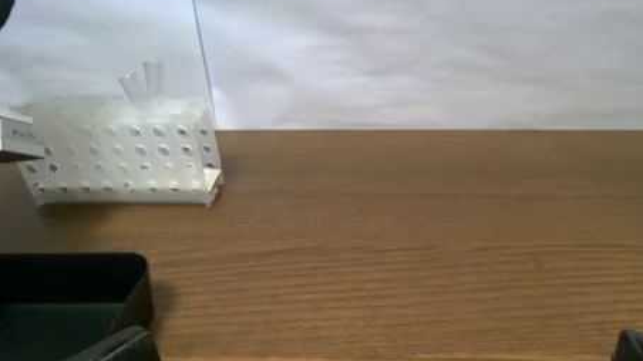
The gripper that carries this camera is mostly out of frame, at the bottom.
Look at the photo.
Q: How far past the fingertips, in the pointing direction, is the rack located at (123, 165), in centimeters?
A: 34.1 centimeters.
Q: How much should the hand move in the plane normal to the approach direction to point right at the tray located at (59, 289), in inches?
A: 9.6 inches to the left and 5.4 inches down.
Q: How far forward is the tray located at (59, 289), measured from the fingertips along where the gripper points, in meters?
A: 0.197 meters.
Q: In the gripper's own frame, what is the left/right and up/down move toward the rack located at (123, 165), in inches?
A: 10.2 inches to the left and 3.8 inches down.
